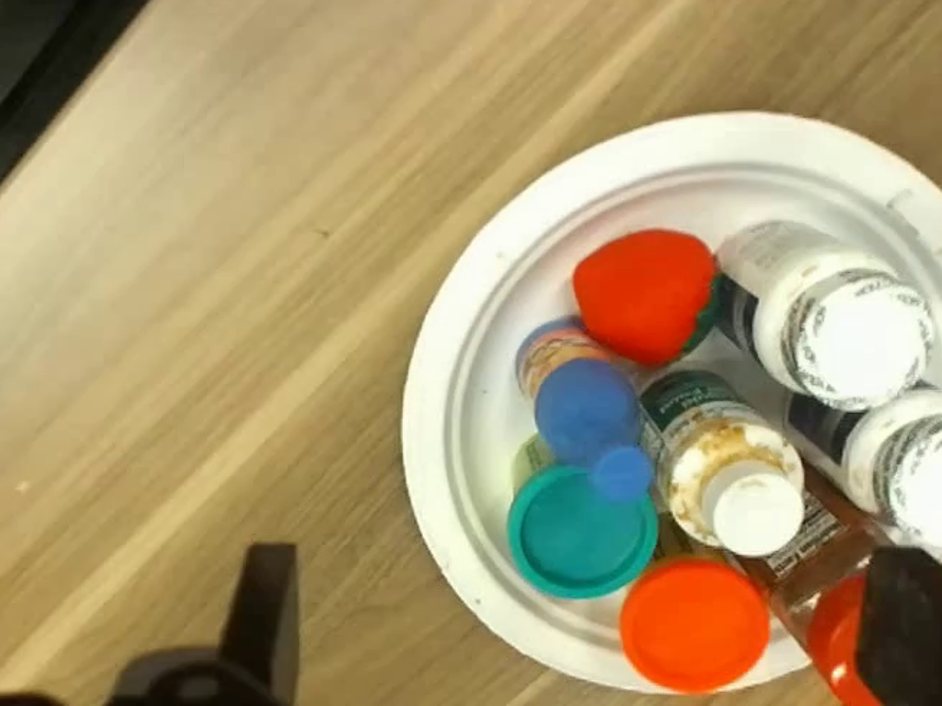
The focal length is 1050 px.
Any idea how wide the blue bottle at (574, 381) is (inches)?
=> I'd estimate 1.3 inches.
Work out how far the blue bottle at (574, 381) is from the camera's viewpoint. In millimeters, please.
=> That's 332 millimeters.
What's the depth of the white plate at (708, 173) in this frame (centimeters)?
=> 35.4 centimeters or so.
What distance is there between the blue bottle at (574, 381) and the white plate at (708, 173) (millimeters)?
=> About 89 millimeters apart.
